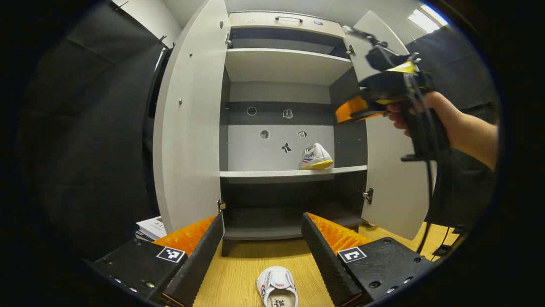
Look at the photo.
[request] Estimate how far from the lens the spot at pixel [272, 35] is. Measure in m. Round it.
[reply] Roughly 0.49 meters
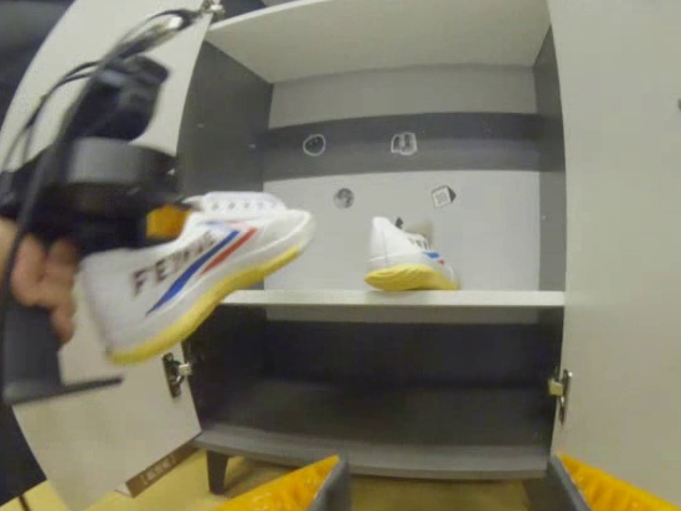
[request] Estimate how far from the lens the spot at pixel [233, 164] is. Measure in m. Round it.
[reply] Roughly 0.65 meters
